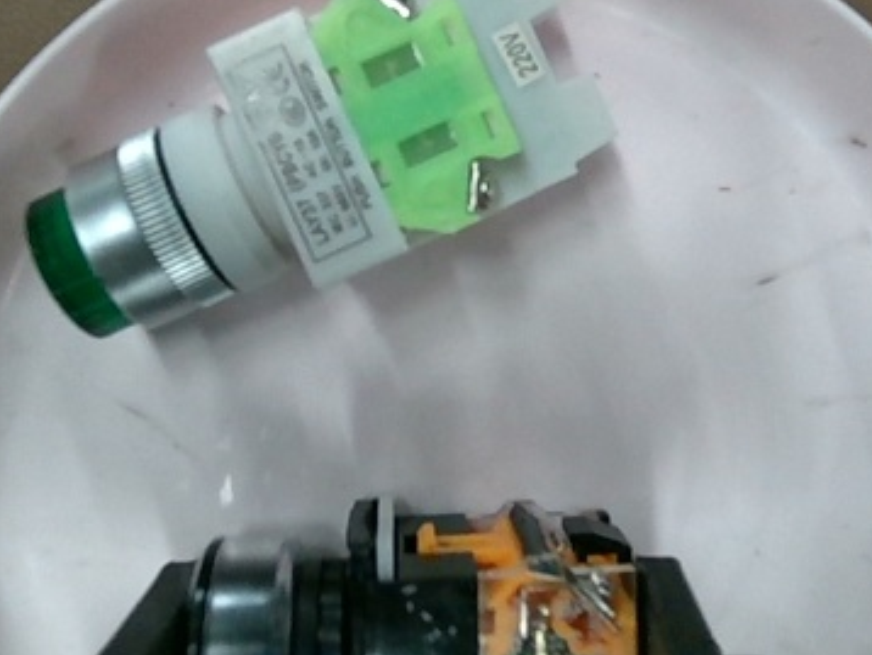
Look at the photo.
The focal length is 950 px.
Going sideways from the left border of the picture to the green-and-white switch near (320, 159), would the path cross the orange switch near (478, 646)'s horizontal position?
no

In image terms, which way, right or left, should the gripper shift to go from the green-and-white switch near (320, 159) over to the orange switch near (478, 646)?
right

